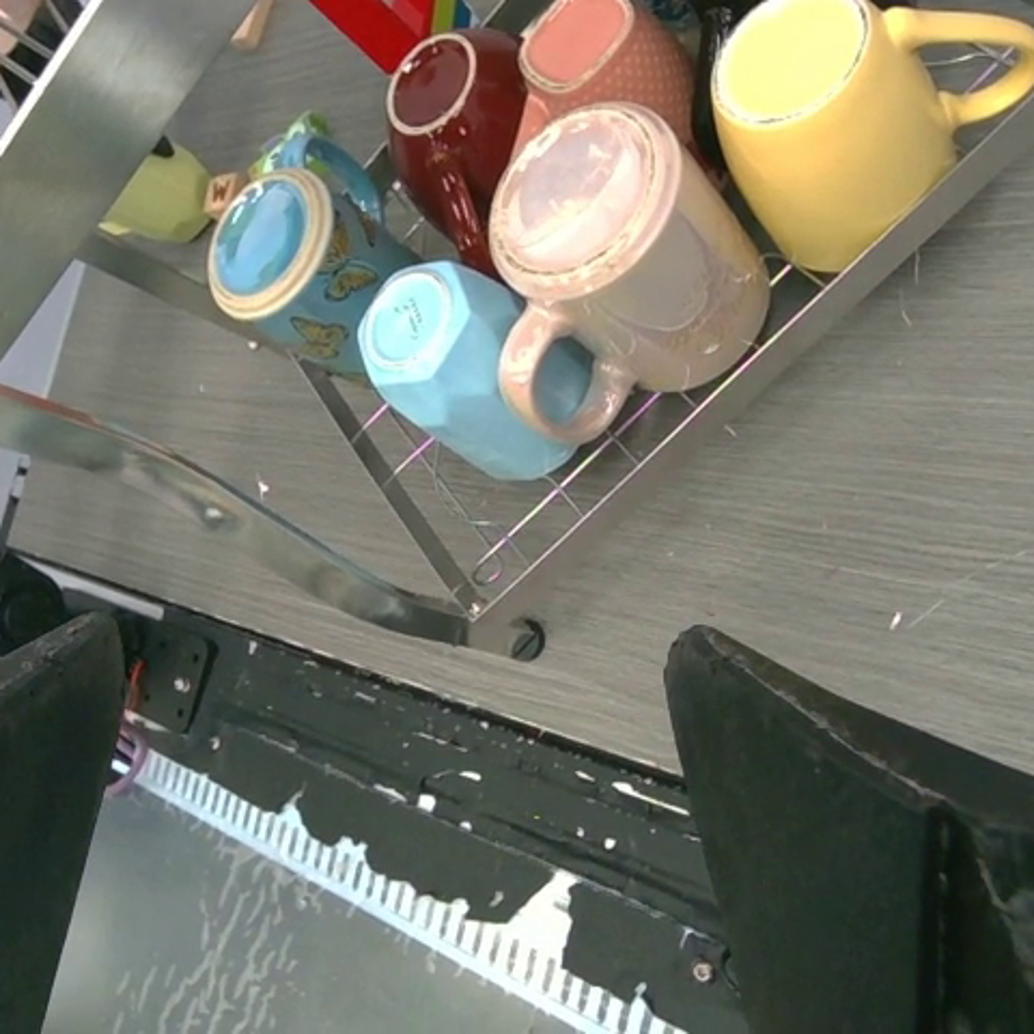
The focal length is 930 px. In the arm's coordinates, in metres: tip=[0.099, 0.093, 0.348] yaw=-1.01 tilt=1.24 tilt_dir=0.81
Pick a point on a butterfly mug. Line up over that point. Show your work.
Butterfly mug: pixel (304, 253)
Going straight down, the gripper lands at: (852, 743)
Gap right in the picture ≈ -0.188 m
Gap up in the picture ≈ 0.235 m
Picture right, in the arm's axes = (cos(yaw), sin(yaw)) = (cos(-1.01), sin(-1.01)) = (0.532, -0.847)
Picture up, in the arm's axes = (-sin(yaw), cos(yaw)) = (0.847, 0.532)
Move = gap right × picture right + gap up × picture up = -0.188 × (0.532, -0.847) + 0.235 × (0.847, 0.532) = (0.099, 0.284) m
New position = tip + move = (0.099, 0.093) + (0.099, 0.284) = (0.198, 0.377) m
Length of the move = √(0.099² + 0.284²) = 0.301 m
Lined up before the move (within 0.02 m)? 0.301 ≥ 0.02, so no
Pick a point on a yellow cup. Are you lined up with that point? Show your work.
Yellow cup: pixel (836, 119)
Going straight down, the gripper lands at: (852, 743)
Gap right in the picture ≈ 0.051 m
Gap up in the picture ≈ 0.210 m
Picture right, in the arm's axes = (cos(yaw), sin(yaw)) = (cos(-1.01), sin(-1.01)) = (0.532, -0.847)
Picture up, in the arm's axes = (-sin(yaw), cos(yaw)) = (0.847, 0.532)
Move = gap right × picture right + gap up × picture up = 0.051 × (0.532, -0.847) + 0.210 × (0.847, 0.532) = (0.205, 0.069) m
New position = tip + move = (0.099, 0.093) + (0.205, 0.069) = (0.304, 0.162) m
Length of the move = √(0.205² + 0.069²) = 0.216 m
Lined up (within 0.02 m)? 0.216 ≥ 0.02, so no
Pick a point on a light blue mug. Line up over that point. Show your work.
Light blue mug: pixel (444, 311)
Going straight down, the gripper lands at: (852, 743)
Gap right in the picture ≈ -0.110 m
Gap up in the picture ≈ 0.179 m
Picture right, in the arm's axes = (cos(yaw), sin(yaw)) = (cos(-1.01), sin(-1.01)) = (0.532, -0.847)
Picture up, in the arm's axes = (-sin(yaw), cos(yaw)) = (0.847, 0.532)
Move = gap right × picture right + gap up × picture up = -0.110 × (0.532, -0.847) + 0.179 × (0.847, 0.532) = (0.093, 0.188) m
New position = tip + move = (0.099, 0.093) + (0.093, 0.188) = (0.192, 0.281) m
Length of the move = √(0.093² + 0.188²) = 0.210 m
Lined up before the move (within 0.02 m)? 0.210 ≥ 0.02, so no
